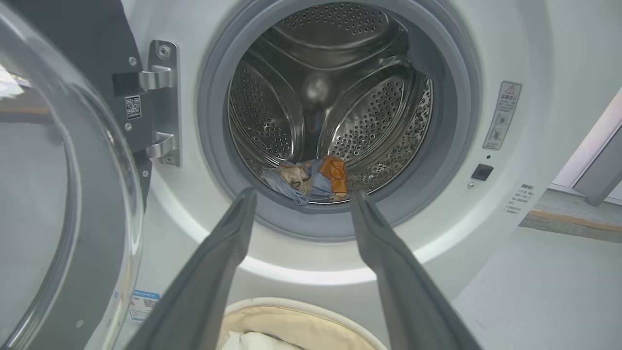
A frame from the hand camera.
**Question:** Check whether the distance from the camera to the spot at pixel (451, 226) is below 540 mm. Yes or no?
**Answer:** Yes

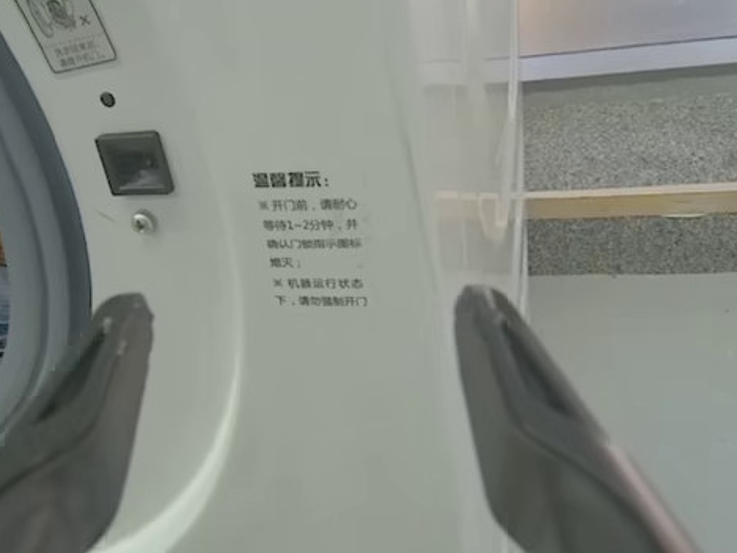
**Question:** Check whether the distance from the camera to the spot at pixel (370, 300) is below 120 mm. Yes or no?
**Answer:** No

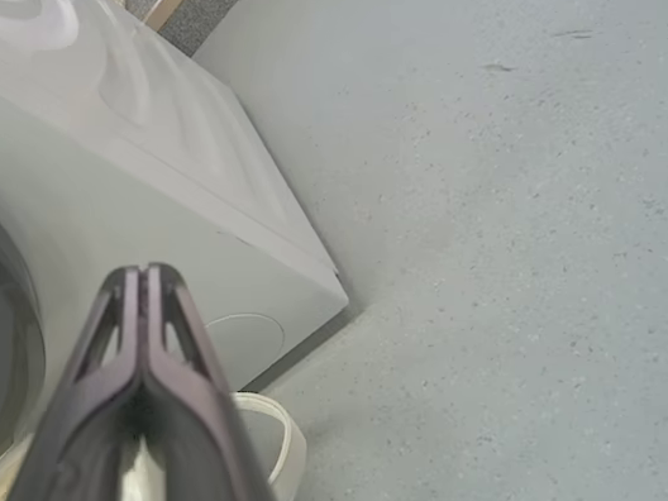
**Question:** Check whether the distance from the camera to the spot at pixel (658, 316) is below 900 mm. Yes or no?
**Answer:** Yes

